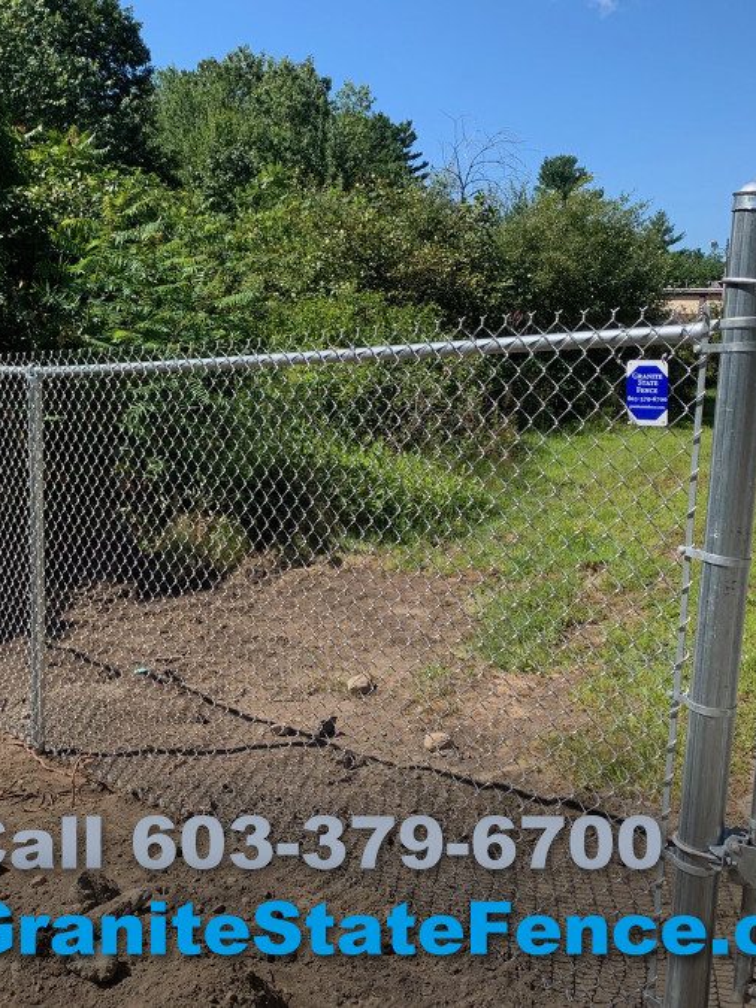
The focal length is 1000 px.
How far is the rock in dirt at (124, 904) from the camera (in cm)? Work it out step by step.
Opposite edges: (91, 917), (149, 888)
Real size ~ 20.1 cm
Apparent size = sqrt((149 - 91)**2 + (917 - 888)**2) = 65 px
Depth = focal length * real size / apparent size = 1000 * 20.1 / 65 = 309.2 cm
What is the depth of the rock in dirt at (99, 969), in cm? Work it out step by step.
Opposite edges: (69, 966), (129, 971)
Real size ~ 17.1 cm
Apparent size = sqrt((129 - 69)**2 + (971 - 966)**2) = 60 px
Depth = focal length * real size / apparent size = 1000 * 17.1 / 60 = 285.0 cm
